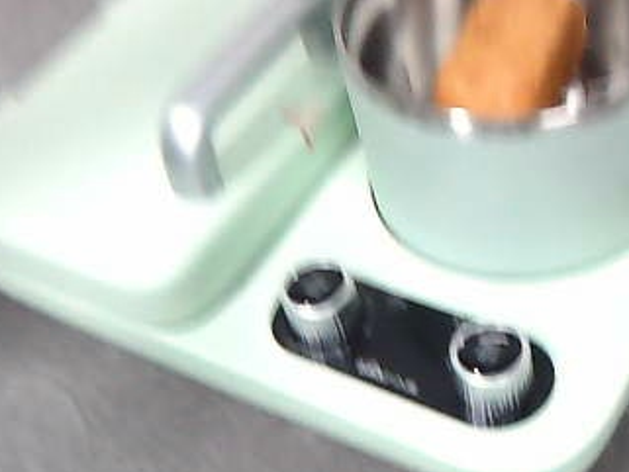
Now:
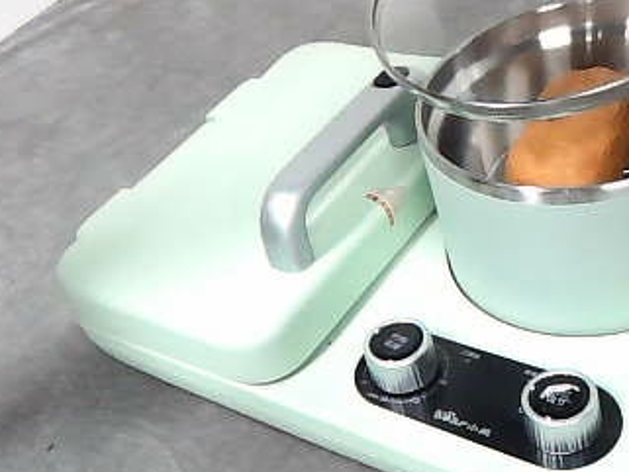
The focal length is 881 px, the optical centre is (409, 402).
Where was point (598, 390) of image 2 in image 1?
[530, 345]
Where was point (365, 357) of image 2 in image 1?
[282, 302]
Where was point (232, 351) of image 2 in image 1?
[132, 296]
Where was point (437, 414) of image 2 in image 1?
[360, 366]
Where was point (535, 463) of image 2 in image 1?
[464, 421]
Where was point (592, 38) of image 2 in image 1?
out of view
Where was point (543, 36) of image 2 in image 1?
out of view
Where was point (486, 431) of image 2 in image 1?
[412, 386]
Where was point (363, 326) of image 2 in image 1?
[278, 265]
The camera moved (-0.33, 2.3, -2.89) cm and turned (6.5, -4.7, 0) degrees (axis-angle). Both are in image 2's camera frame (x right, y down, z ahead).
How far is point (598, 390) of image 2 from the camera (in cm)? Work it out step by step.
Match in image 1: (530, 345)
Lens distortion: small
Corrected for the turn = (530, 345) rotated by (-6.5, 4.7, 0) degrees = (605, 445)
Parallax in y = 445 - 390 = 55 px
Pixels from centre = 445 - 402 = 43 px
Depth = (focal length * move down - pixels from centre * move ahead) / parallax = (881 * 2.3 - 43 * (-2.89)) / 55 = (2026.3 - (-124.27)) / 55 = 2150.57 / 55 = 39.1 cm
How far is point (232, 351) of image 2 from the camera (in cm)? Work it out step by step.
Match in image 1: (132, 296)
Lens distortion: small
Corrected for the turn = (132, 296) rotated by (-6.5, 4.7, 0) degrees = (211, 398)
Parallax in y = 398 - 351 = 47 px
Pixels from centre = 398 - 402 = -4 px
Depth = (focal length * move down - pixels from centre * move ahead) / parallax = (881 * 2.3 - (-4) * (-2.89)) / 47 = (2026.3 - 11.56) / 47 = 2014.74 / 47 = 42.9 cm
